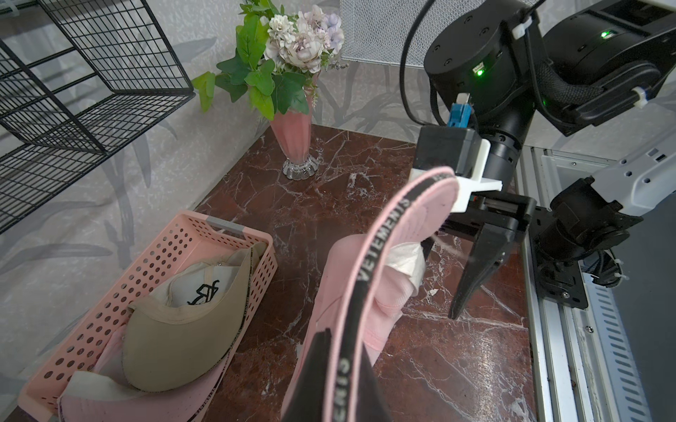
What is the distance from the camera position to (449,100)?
0.199 metres

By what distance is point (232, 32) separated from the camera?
60.5 centimetres

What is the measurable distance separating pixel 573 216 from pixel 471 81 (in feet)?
1.093

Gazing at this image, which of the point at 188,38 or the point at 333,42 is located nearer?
the point at 333,42

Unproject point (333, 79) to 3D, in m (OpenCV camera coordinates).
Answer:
(-0.011, -0.369, 0.716)

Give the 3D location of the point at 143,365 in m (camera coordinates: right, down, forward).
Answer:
(-0.230, 0.174, 0.282)

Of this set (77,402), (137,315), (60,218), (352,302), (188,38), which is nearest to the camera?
(352,302)

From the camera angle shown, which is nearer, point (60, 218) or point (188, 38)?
point (60, 218)

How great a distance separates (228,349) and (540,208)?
62.7 centimetres

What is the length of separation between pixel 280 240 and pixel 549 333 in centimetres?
49.0

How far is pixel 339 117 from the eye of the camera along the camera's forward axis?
79.4cm

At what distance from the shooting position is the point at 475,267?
0.618 feet

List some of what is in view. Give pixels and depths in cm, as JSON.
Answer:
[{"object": "beige cap", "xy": [175, 339], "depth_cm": 31.0}]

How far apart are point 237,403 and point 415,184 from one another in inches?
16.33

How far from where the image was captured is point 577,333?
1.222ft

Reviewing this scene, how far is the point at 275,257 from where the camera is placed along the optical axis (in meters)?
0.482

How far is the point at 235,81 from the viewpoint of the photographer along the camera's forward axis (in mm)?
359

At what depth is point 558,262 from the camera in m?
0.424
